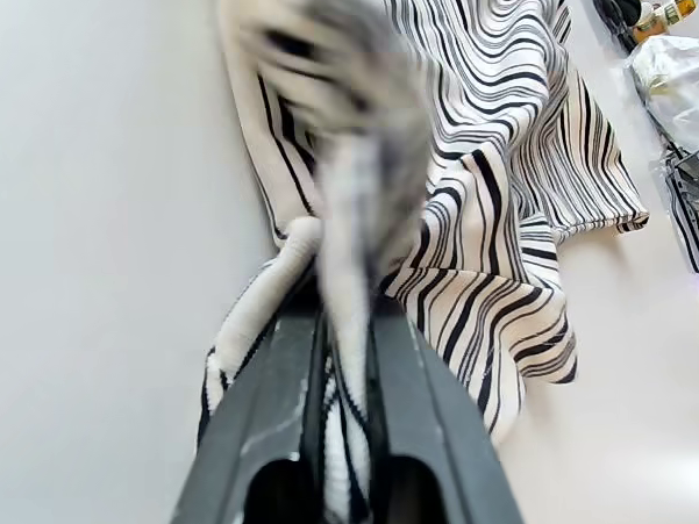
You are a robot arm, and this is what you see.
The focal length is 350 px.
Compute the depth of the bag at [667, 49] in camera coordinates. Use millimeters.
756mm

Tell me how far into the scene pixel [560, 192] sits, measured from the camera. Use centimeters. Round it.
25cm

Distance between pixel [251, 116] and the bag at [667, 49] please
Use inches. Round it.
41in

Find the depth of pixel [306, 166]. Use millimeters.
98mm

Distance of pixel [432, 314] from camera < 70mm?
Nope

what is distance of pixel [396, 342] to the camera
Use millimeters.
67mm

